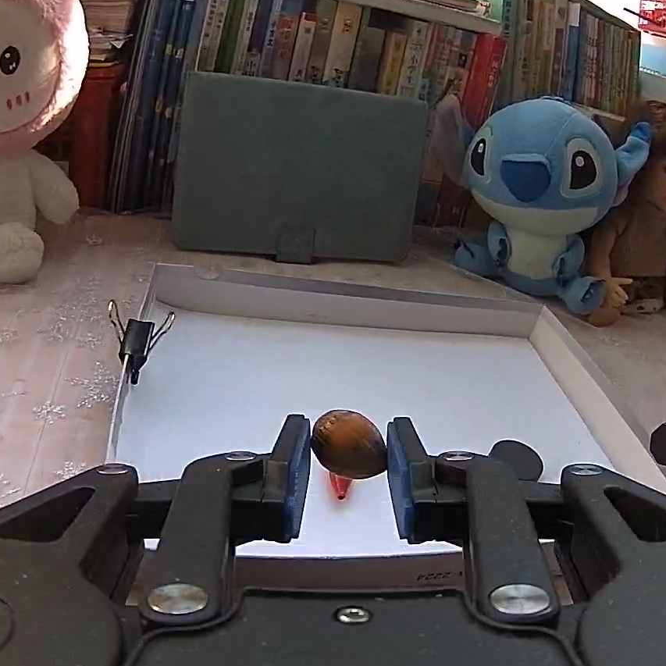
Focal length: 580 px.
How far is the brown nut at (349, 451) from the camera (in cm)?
15.6
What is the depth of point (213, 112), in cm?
45.3
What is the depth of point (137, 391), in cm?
30.2
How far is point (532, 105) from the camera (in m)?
0.496
